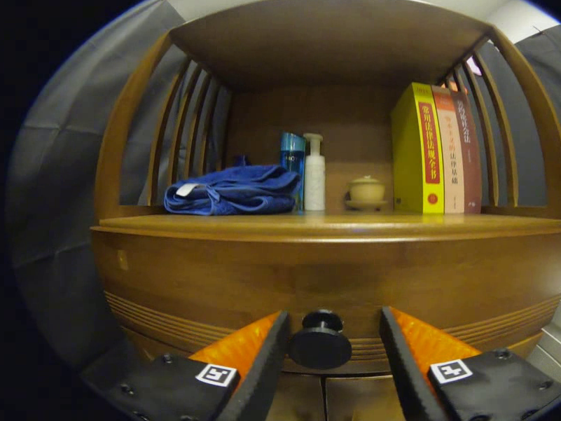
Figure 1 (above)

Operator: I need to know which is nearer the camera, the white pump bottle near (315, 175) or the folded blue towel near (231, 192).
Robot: folded blue towel
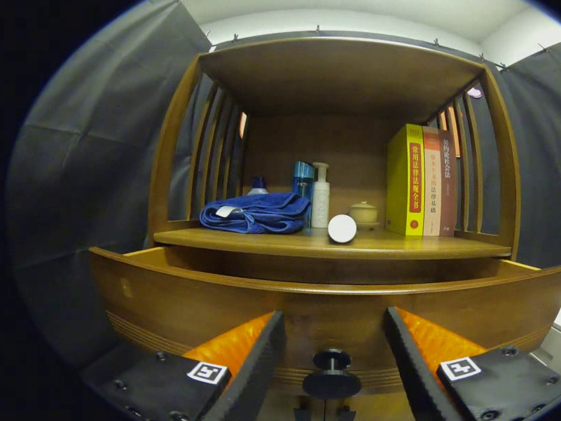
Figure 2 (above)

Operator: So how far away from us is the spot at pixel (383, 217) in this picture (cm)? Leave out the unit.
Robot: 59
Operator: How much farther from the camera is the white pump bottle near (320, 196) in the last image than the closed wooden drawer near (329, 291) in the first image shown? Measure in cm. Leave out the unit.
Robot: 44
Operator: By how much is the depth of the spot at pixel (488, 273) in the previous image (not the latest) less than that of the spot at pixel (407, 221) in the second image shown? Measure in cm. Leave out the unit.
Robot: 29
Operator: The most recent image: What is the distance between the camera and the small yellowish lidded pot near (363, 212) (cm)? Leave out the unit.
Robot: 53
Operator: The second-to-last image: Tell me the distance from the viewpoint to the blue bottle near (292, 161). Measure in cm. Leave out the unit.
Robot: 47
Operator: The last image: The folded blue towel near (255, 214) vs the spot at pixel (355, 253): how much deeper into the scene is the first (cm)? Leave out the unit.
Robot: 12
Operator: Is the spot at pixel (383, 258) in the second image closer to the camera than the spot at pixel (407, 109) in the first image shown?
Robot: yep
